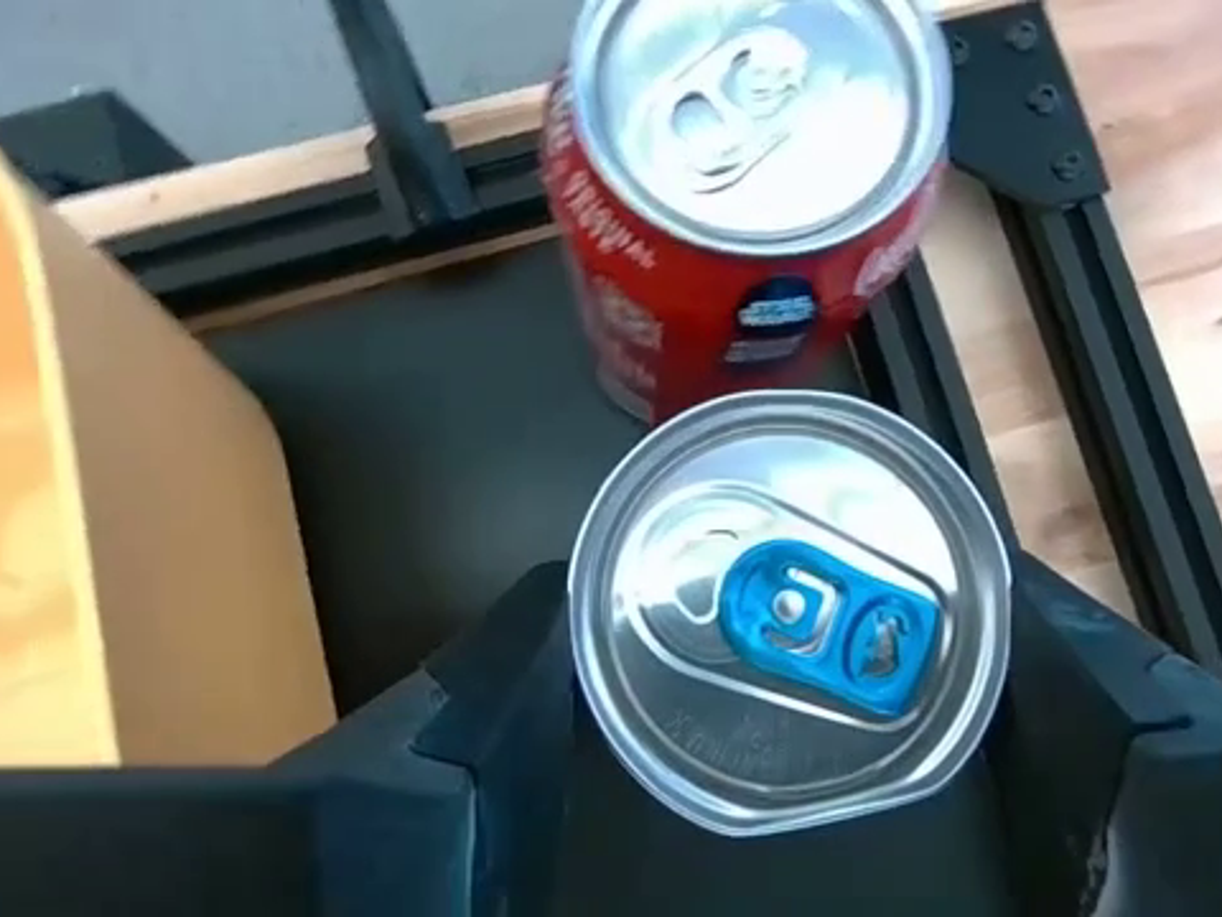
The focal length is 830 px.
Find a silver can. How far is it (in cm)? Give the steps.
Position in the image: (793, 571)
Edges: (573, 650), (1007, 563)
Size in pixels = √((1007 - 573)² + (650 - 563)²) = 443 px
True size ≈ 4.8 cm
Depth = focal length · true size / size in pixels = 830 · 4.8 / 443 = 9.0 cm
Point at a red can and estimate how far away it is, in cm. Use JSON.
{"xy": [747, 118], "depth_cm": 11.6}
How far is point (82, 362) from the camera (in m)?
0.115
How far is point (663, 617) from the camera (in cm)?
9.2
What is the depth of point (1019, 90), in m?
0.226
